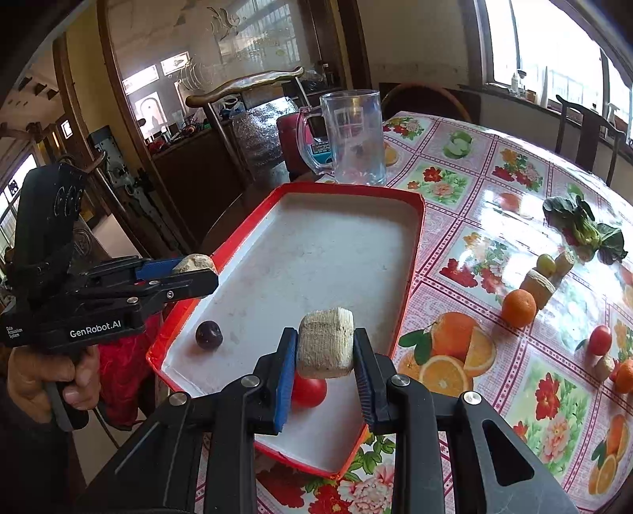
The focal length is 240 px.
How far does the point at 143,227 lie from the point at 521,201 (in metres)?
1.335

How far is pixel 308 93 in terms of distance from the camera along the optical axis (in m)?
1.132

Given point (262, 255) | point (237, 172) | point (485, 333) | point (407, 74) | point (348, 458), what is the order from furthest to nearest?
1. point (407, 74)
2. point (237, 172)
3. point (262, 255)
4. point (485, 333)
5. point (348, 458)

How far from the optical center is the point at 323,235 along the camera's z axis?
29.0 cm

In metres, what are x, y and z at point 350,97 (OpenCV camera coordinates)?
(0.035, -0.213, 0.238)

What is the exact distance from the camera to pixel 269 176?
0.535 metres

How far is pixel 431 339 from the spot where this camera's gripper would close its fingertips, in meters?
0.106

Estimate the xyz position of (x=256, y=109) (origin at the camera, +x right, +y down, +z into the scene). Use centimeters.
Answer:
(-19.5, -48.1, 58.3)

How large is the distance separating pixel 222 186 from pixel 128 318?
117.3 cm

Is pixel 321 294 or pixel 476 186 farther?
pixel 476 186

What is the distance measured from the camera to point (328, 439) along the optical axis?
0.468 ft

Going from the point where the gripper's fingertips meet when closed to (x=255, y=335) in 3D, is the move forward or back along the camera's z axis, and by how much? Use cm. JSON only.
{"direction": "forward", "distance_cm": 8.3}

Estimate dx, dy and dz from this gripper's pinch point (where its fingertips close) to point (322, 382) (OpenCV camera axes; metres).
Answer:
(-0.001, 0.039, 0.026)

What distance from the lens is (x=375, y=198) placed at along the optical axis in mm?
302

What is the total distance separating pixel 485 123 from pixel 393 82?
2.408ft

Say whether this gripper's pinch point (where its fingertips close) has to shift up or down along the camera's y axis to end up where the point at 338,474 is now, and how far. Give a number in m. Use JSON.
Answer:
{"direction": "down", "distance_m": 0.080}

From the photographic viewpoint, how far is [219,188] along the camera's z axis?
43.16 inches

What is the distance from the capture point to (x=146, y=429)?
46 millimetres

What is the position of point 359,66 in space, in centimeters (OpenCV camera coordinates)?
(26.0, -144.1, 123.3)

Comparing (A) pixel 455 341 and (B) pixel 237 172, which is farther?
(B) pixel 237 172

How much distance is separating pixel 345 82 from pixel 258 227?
1510 mm

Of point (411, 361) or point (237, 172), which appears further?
point (237, 172)

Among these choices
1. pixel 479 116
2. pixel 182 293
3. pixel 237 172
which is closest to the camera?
pixel 182 293

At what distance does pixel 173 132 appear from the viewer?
3.087 feet

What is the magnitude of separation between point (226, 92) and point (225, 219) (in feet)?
1.478

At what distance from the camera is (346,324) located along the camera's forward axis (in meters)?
0.109

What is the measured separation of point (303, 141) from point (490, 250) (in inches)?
11.10
